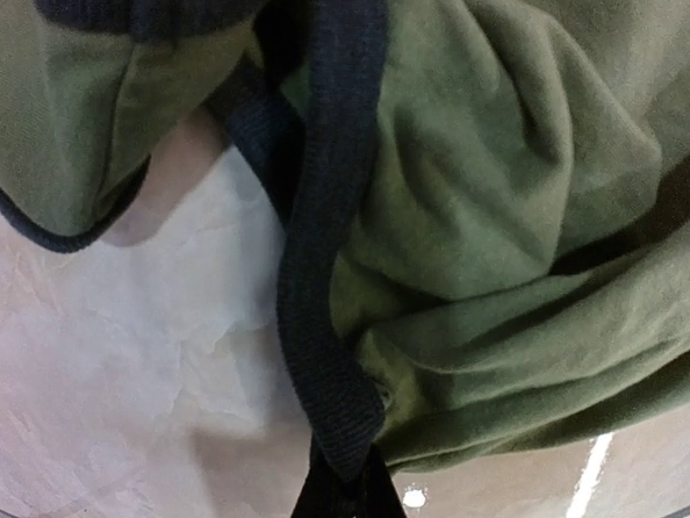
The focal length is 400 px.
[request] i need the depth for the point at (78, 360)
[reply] 4.4 inches
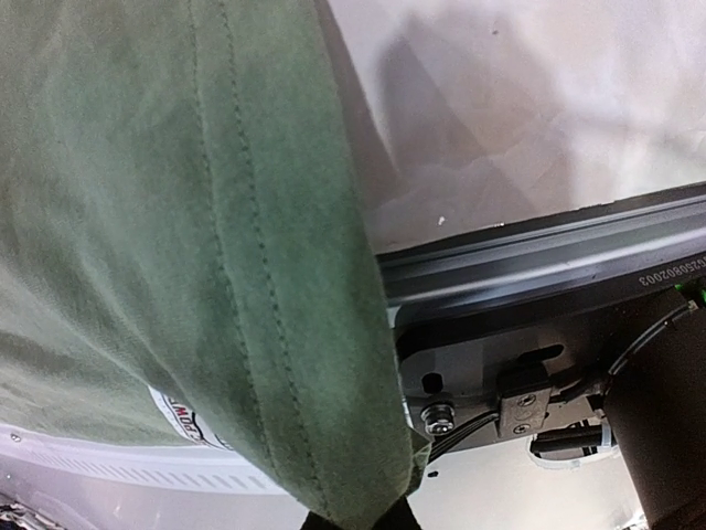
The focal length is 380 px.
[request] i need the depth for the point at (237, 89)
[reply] 2.7 inches
